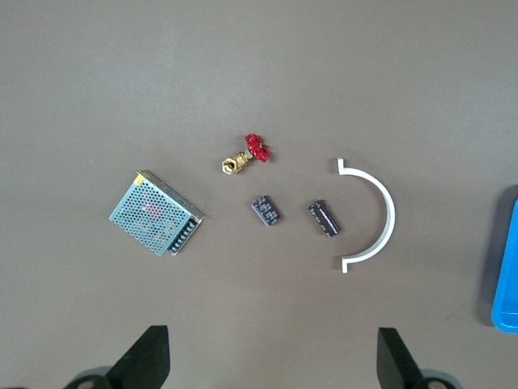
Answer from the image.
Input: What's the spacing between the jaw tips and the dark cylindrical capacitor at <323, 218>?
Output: Approximately 43.8 centimetres
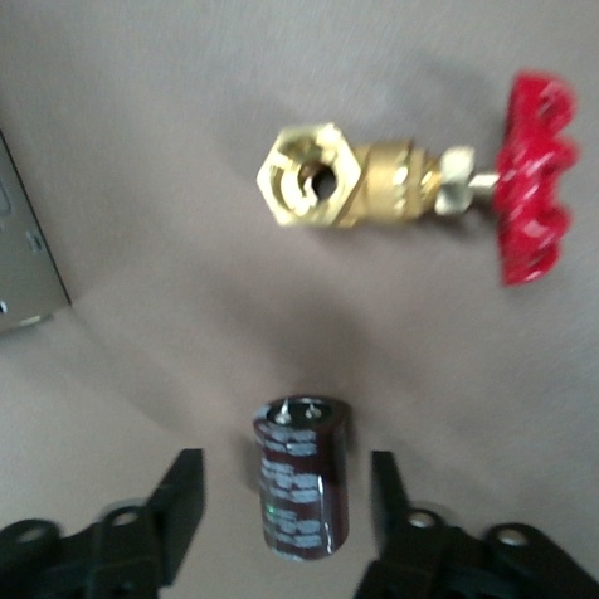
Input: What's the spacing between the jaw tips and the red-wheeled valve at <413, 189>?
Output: Approximately 10.7 centimetres
